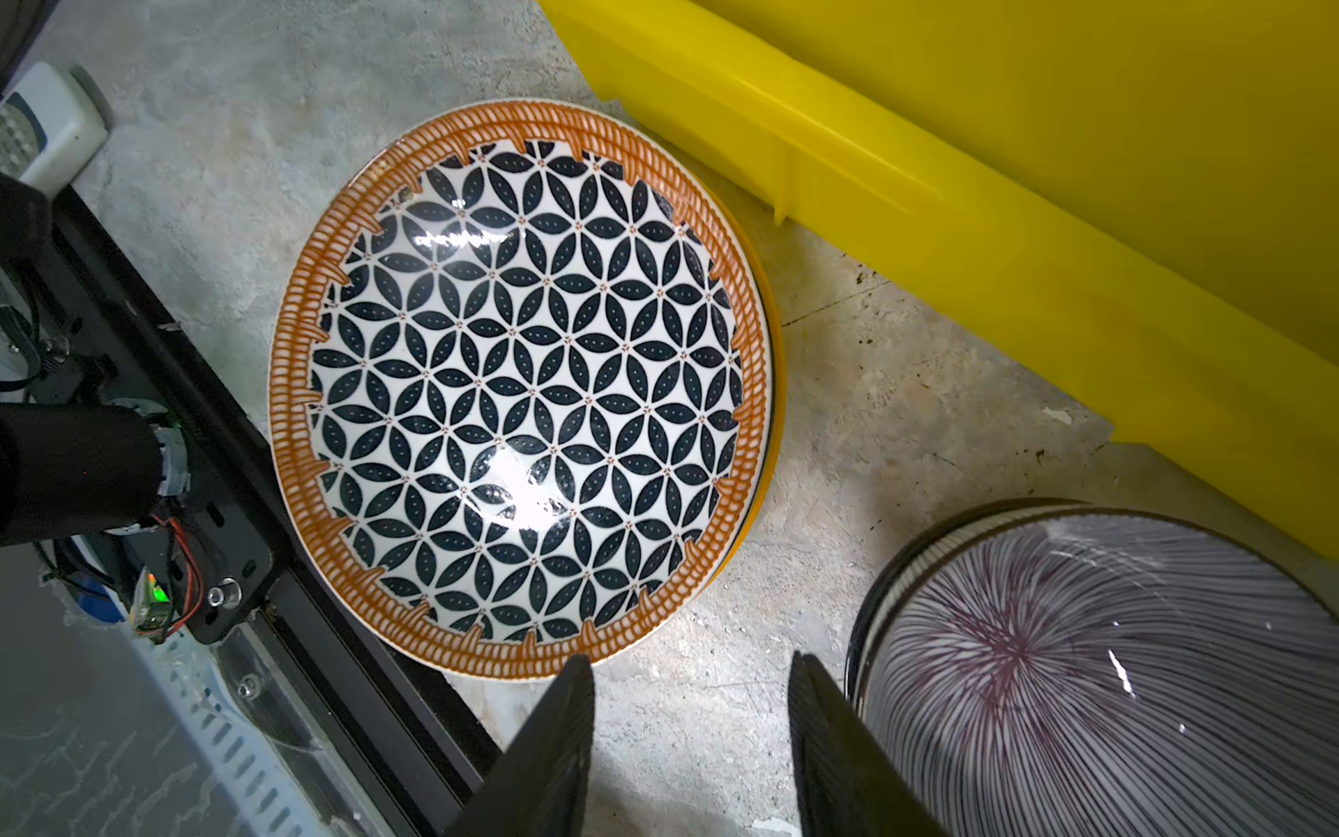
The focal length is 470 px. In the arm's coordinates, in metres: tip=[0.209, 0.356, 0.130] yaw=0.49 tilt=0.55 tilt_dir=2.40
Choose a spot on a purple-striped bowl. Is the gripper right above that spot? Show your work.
Purple-striped bowl: at (1100, 667)
Spot straight below the gripper: (724, 577)
Offset right in the picture ≈ 0.118 m
Offset up in the picture ≈ -0.022 m
Picture right, in the arm's axes = (cos(yaw), sin(yaw)) = (cos(0.49), sin(0.49)) = (0.882, 0.471)
Picture up, in the arm's axes = (-sin(yaw), cos(yaw)) = (-0.471, 0.882)
Move = offset right × picture right + offset up × picture up = 0.118 × (0.882, 0.471) + (-0.022) × (-0.471, 0.882) = (0.114, 0.036) m
Goal = tip + move = (0.209, 0.356) + (0.114, 0.036) = (0.323, 0.392) m
Distance to move = √(0.114² + 0.036²) = 0.120 m
Lined up (within 0.02 m)? 0.120 ≥ 0.02, so no
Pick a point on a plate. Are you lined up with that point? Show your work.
Plate: at (522, 391)
Spot straight below the gripper: (724, 577)
Offset right in the picture ≈ -0.092 m
Offset up in the picture ≈ 0.065 m
Picture right, in the arm's axes = (cos(yaw), sin(yaw)) = (cos(0.49), sin(0.49)) = (0.882, 0.471)
Picture up, in the arm's axes = (-sin(yaw), cos(yaw)) = (-0.471, 0.882)
Move = offset right × picture right + offset up × picture up = -0.092 × (0.882, 0.471) + 0.065 × (-0.471, 0.882) = (-0.112, 0.014) m
Goal = tip + move = (0.209, 0.356) + (-0.112, 0.014) = (0.097, 0.370) m
Distance to move = √((-0.112)² + 0.014²) = 0.113 m
Lined up (within 0.02 m)? 0.113 ≥ 0.02, so no
